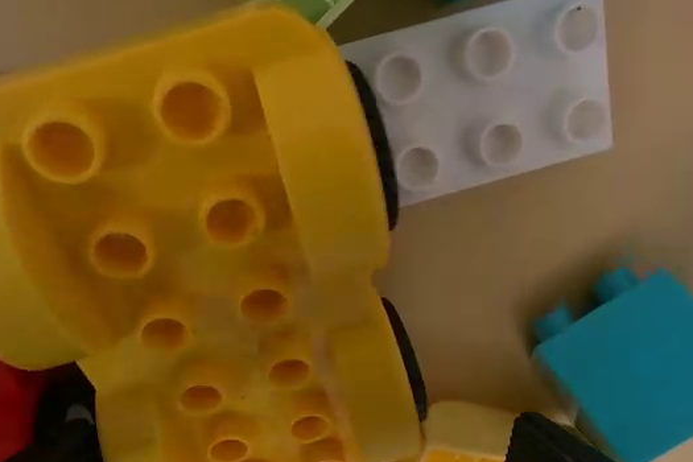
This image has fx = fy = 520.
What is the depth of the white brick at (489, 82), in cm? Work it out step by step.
Real size ≈ 3.2 cm
Edges: (470, 11), (515, 174)
Apparent size = √((515 − 470)² + (174 − 11)²) = 169 px
Distance = focal length × real size / apparent size = 520 × 3.2 / 169 = 9.8 cm
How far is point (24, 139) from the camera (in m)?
0.062
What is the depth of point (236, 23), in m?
0.063
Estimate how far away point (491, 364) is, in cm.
12.7
